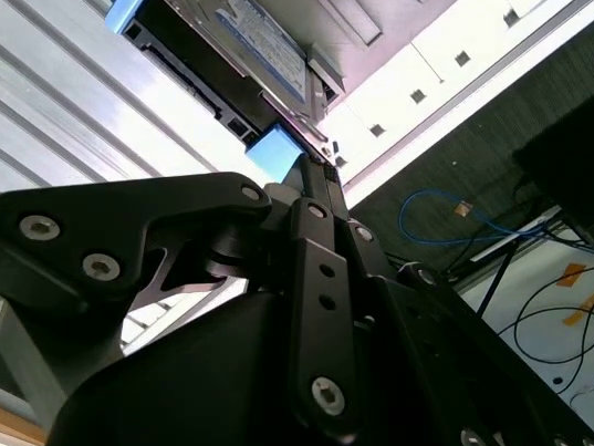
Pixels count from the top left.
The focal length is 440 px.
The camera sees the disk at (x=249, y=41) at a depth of 205 millimetres.
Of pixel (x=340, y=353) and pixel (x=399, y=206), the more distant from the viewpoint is pixel (x=399, y=206).
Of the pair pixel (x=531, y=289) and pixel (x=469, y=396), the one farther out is pixel (x=531, y=289).
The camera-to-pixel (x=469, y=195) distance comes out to 1348 millimetres.
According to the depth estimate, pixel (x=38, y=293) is 68 millimetres from the camera.
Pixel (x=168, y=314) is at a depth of 462 millimetres.
